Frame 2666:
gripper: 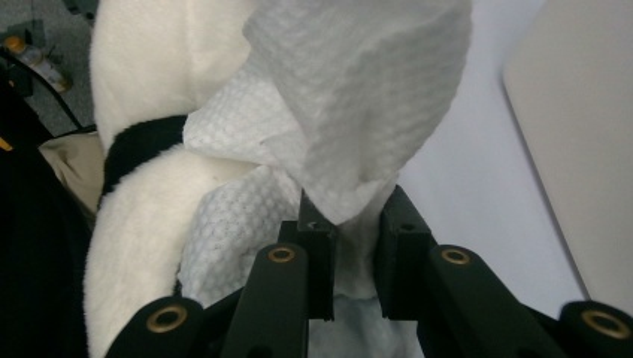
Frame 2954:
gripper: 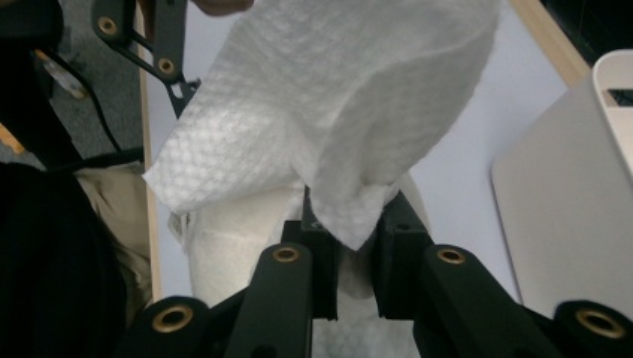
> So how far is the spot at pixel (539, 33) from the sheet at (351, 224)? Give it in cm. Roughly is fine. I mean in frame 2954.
55
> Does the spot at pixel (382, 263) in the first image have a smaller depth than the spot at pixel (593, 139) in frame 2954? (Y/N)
Y
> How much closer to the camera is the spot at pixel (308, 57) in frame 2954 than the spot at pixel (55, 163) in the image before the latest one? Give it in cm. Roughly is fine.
29
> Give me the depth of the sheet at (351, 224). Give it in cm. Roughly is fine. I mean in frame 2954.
8
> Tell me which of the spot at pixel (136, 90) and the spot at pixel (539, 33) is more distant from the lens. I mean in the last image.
spot at pixel (136, 90)
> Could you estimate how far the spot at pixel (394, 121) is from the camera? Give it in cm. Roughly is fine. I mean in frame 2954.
7
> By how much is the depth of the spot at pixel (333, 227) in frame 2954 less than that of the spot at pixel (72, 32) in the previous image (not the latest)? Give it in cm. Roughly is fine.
110
